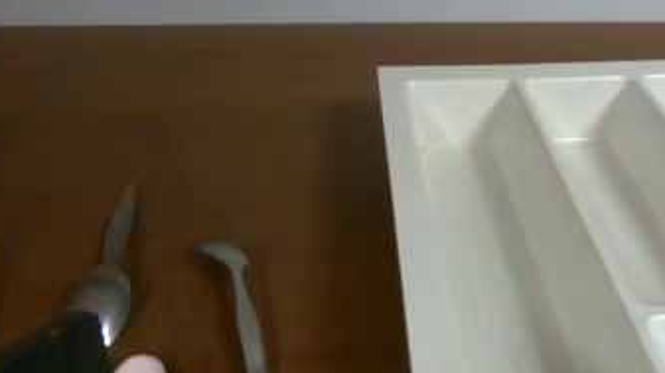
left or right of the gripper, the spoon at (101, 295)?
Left, I think.
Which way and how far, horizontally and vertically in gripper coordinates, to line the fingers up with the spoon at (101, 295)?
You'd move 5.9 inches left and 5.5 inches down.
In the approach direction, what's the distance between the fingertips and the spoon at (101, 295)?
Approximately 6.5 inches.
